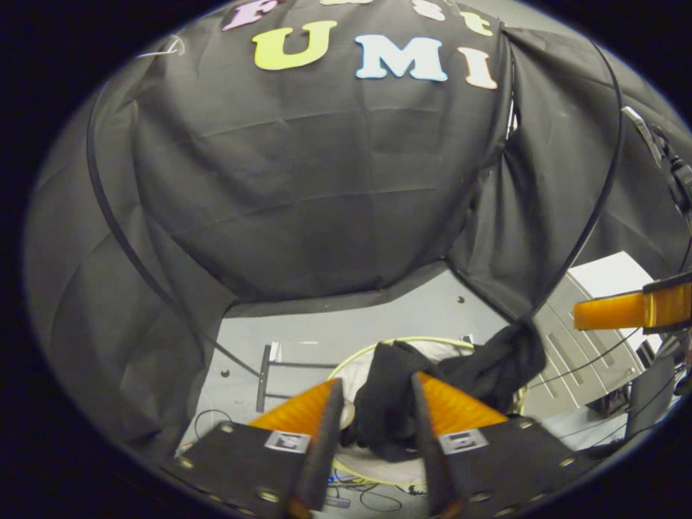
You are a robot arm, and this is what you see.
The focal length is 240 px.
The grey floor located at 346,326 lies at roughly 46 in from the camera.
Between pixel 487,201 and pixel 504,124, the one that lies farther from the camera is pixel 487,201.
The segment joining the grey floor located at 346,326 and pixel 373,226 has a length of 23 in.
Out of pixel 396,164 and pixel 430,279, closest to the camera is pixel 396,164.
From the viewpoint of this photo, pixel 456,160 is 29 in away.
